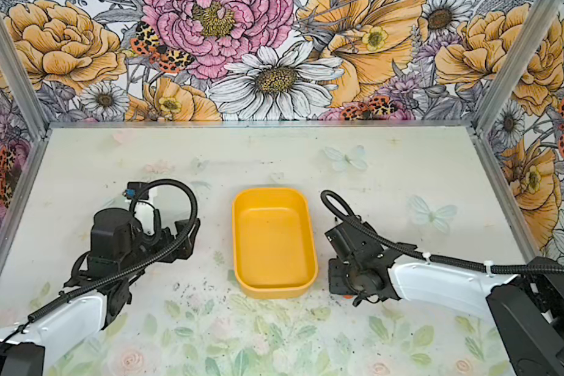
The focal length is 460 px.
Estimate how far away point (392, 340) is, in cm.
87.9
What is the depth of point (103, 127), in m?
1.266
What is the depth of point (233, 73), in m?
1.157
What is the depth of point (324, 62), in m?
1.126
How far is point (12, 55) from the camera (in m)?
1.085
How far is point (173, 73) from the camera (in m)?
1.160
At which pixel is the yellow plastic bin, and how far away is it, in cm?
(274, 250), 99.6 cm
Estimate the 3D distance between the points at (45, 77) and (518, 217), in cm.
120.6
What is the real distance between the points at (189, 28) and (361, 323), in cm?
73.1
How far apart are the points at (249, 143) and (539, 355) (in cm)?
83.9
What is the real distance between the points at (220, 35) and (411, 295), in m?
0.708
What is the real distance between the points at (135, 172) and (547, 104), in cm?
95.5
